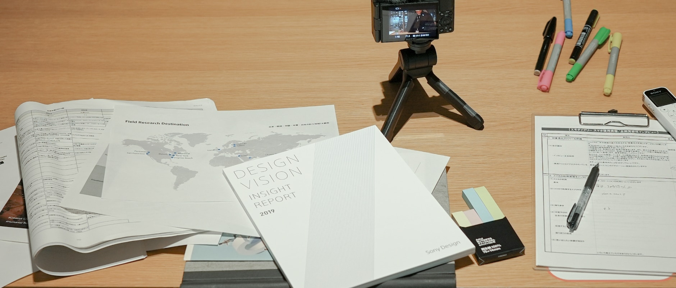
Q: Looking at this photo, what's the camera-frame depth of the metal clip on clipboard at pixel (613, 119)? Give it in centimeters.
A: 90.8 cm
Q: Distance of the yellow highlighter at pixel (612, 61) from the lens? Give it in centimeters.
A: 100.1 cm
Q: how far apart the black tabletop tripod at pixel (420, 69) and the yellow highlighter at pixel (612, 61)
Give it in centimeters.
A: 31.3 cm
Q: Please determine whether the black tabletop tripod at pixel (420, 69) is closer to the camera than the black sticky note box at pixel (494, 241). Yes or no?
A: No
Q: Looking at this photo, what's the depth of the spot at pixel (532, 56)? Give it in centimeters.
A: 103.4 cm
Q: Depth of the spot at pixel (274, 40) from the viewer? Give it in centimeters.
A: 109.4 cm
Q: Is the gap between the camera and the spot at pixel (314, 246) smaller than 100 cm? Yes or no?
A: Yes
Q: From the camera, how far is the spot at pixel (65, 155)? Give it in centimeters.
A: 86.4 cm
